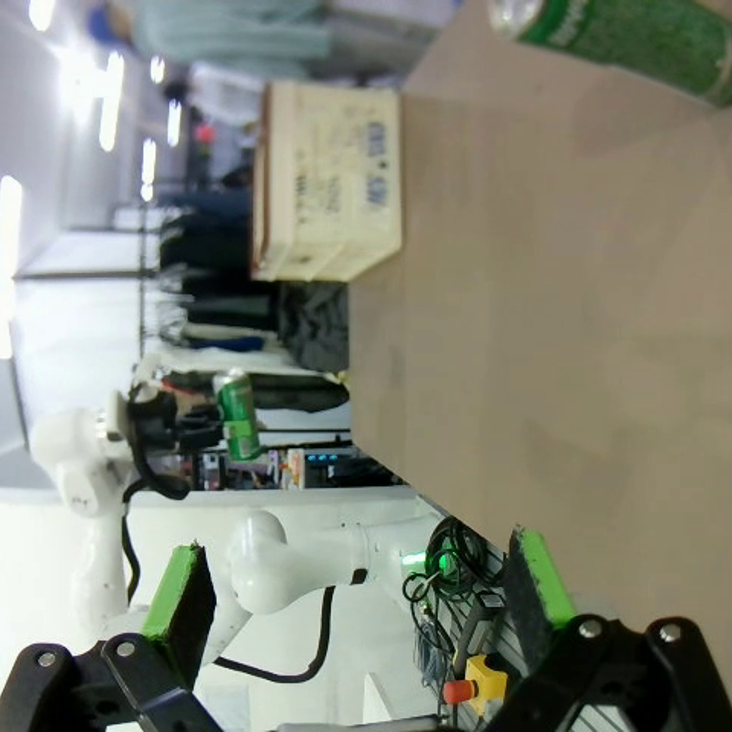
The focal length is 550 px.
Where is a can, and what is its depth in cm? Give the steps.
Location: (232, 388)
Opposite edges: (228, 371), (250, 459)
Apparent size = √((250 - 228)² + (459 - 371)²) = 91 px
Physical size ≈ 13.2 cm
Distance = focal length · physical size / apparent size = 550 · 13.2 / 91 = 79.8 cm
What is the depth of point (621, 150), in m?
0.318
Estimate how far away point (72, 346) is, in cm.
222.3
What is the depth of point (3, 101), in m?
2.300
